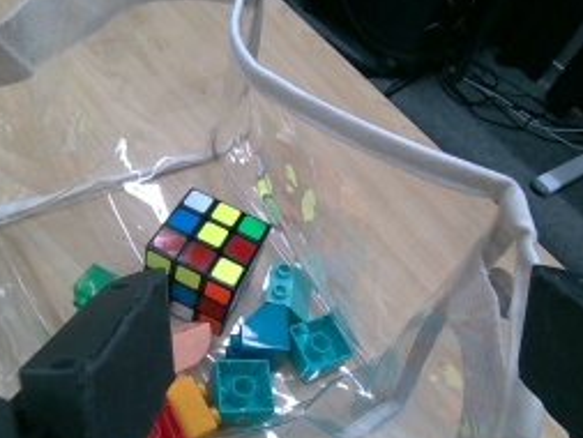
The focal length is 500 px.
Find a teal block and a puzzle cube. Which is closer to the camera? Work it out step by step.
Teal block: pixel (319, 346), depth ≈ 32.1 cm
Puzzle cube: pixel (208, 243), depth ≈ 29.0 cm
Comparison: 29.0 < 32.1
Answer: puzzle cube
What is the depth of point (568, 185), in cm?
172.7
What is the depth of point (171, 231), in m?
0.286
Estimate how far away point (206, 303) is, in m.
0.295
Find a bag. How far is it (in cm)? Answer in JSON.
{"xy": [104, 100], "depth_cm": 41.3}
